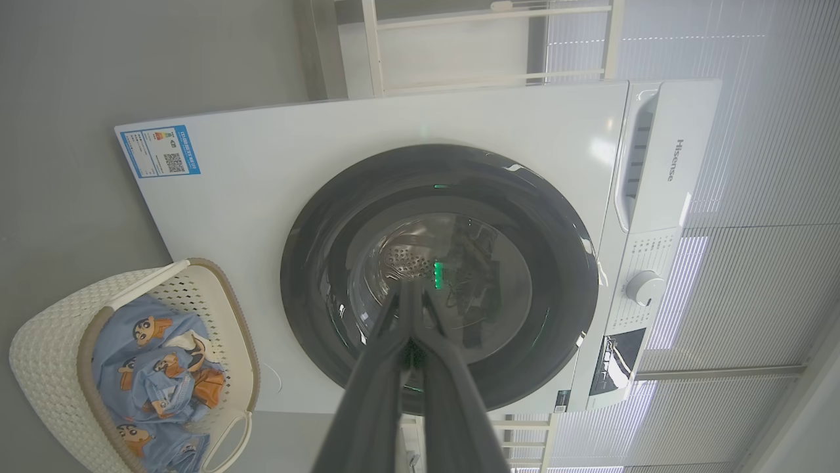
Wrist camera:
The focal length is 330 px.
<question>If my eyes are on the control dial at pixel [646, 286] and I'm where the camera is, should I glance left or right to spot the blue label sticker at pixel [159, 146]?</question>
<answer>left</answer>
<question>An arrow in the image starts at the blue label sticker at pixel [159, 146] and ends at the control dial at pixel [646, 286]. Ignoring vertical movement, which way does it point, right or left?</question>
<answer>right</answer>
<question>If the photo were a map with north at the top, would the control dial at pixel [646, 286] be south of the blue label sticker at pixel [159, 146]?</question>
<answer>yes</answer>
